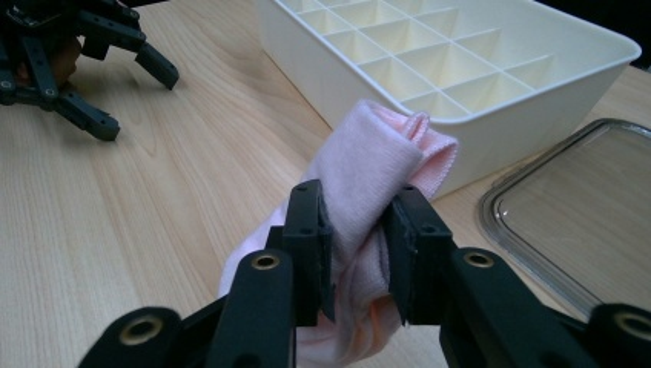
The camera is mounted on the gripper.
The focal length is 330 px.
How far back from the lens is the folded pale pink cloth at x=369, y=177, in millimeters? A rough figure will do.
91

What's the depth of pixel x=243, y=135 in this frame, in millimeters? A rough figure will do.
279

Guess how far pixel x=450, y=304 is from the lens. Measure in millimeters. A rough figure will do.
70

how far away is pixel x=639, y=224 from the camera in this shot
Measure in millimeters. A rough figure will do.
221

